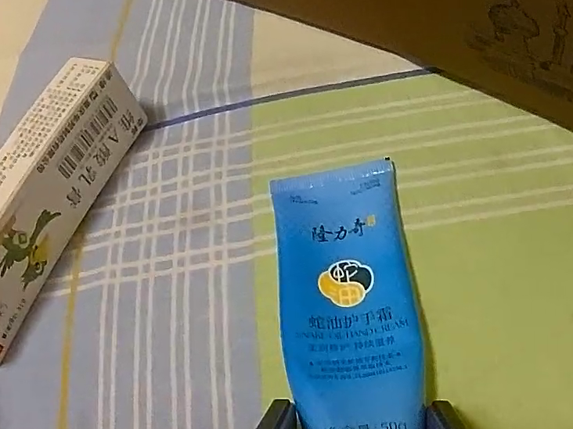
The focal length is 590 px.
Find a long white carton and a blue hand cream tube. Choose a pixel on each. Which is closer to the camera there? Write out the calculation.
Long white carton: at (59, 155), depth ≈ 20.3 cm
Blue hand cream tube: at (351, 332), depth ≈ 15.7 cm
Comparison: 15.7 < 20.3
Closer to the camera: blue hand cream tube
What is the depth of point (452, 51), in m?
0.218
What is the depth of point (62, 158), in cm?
20.5
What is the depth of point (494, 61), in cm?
20.9
